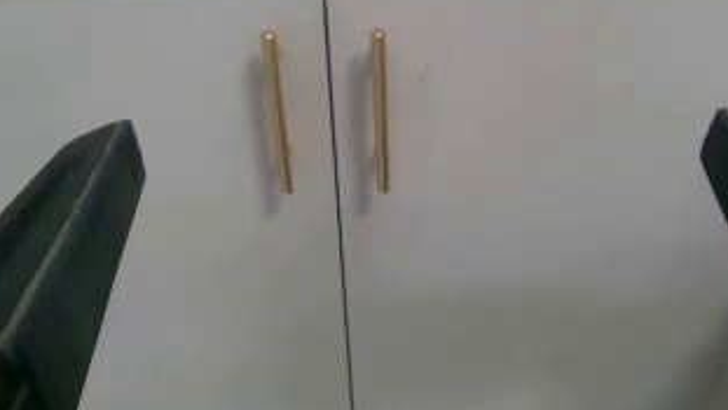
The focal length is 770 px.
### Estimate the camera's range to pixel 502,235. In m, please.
~0.704 metres

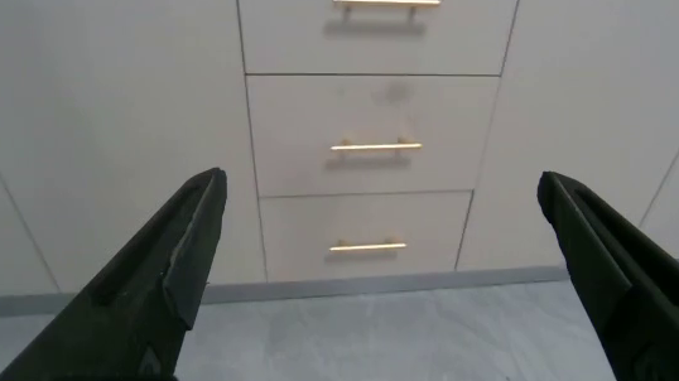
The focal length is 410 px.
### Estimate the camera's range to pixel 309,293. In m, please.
~0.938 metres

